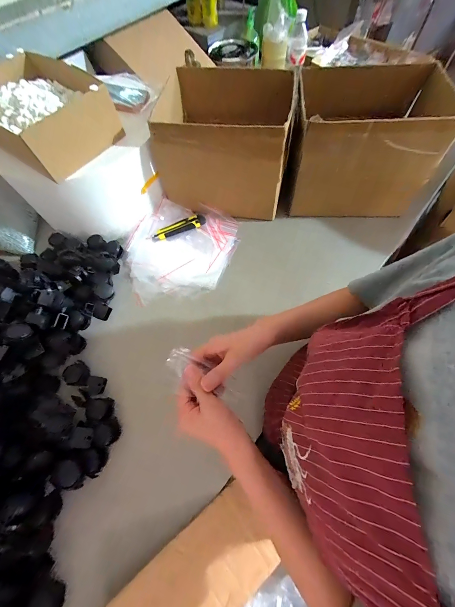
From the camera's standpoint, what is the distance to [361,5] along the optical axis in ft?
3.627

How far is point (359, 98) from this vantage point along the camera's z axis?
673 mm

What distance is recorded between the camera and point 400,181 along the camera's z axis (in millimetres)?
600

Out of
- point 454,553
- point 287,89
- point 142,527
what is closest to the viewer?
point 454,553

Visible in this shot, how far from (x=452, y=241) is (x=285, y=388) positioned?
0.932 feet

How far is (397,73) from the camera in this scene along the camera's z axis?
585 mm

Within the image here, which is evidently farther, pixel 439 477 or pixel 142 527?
pixel 142 527

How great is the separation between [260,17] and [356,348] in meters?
1.695

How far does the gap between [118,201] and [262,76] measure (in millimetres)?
472

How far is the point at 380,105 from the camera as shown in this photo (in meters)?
0.691

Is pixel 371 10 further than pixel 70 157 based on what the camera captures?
Yes

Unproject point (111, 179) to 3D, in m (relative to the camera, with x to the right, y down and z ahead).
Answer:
(-0.283, -0.301, 0.606)

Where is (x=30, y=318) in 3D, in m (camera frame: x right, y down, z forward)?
(-0.398, 0.029, 0.502)

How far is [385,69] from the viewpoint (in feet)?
1.900

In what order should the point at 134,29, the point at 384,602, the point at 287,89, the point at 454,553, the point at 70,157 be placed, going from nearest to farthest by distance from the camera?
the point at 454,553, the point at 384,602, the point at 70,157, the point at 287,89, the point at 134,29

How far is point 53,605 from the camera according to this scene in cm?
38.7

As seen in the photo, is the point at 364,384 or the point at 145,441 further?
the point at 145,441

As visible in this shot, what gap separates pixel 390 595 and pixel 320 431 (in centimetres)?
10.4

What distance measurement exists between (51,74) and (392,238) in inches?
38.50

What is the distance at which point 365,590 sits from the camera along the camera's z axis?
0.183m

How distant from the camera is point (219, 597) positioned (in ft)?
1.330

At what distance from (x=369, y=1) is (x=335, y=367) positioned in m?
1.686

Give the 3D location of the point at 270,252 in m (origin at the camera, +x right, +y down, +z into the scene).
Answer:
(0.116, -0.139, 0.674)
